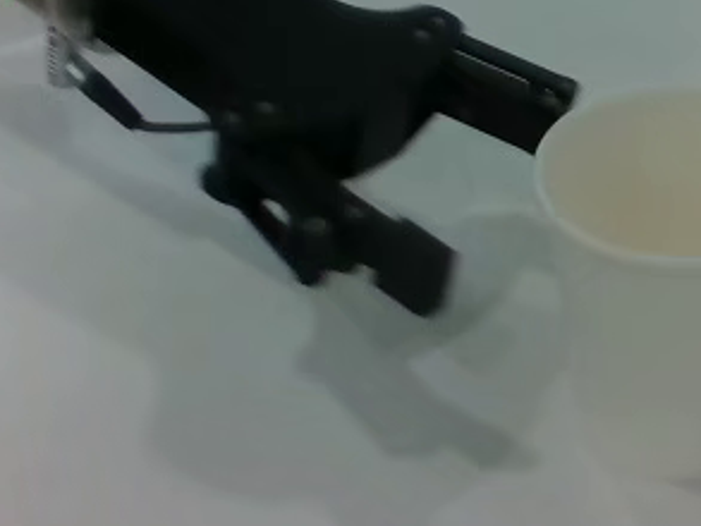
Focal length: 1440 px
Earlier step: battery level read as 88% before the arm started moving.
Does pixel (192, 137) lie farther from the camera than pixel (300, 190)? Return a boolean. True
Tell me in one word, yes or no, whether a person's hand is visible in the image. No
I'm trying to figure out how much farther back pixel (168, 202) is than pixel (269, 472). Any idea? 98 mm.
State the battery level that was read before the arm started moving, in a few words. 88%
Who's closer to the camera, pixel (474, 402) or the cup located at (687, 278)? The cup located at (687, 278).
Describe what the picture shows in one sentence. A black two-fingered robotic gripper reaches over a pale surface toward a white cup that is partly cut off at the right edge.
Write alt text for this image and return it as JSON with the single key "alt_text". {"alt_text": "Blurry close-up of a black robotic gripper beside a white cup on a pale surface, with shadows below."}
